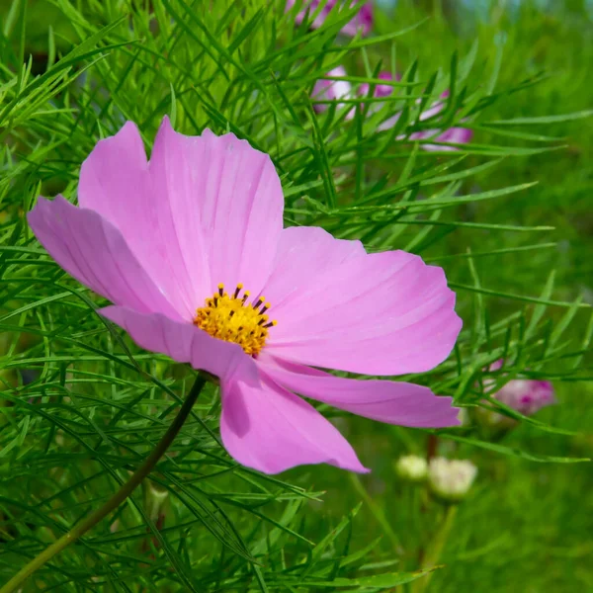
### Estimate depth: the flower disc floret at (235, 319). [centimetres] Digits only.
21.7

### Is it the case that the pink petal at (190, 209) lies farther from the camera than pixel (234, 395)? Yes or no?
Yes

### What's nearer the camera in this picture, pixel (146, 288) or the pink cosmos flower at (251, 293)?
pixel (146, 288)

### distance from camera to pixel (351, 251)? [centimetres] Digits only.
22.5

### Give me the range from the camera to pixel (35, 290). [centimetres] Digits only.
23.5

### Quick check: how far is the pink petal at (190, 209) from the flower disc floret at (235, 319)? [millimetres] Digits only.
19

